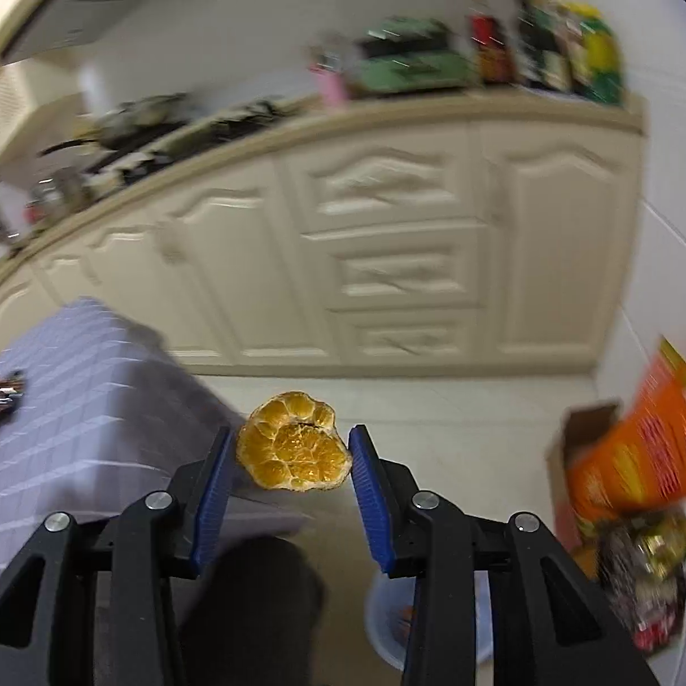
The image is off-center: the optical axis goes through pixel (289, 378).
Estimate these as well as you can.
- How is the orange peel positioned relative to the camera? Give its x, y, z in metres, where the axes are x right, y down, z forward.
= (0.000, 0.034, 0.113)
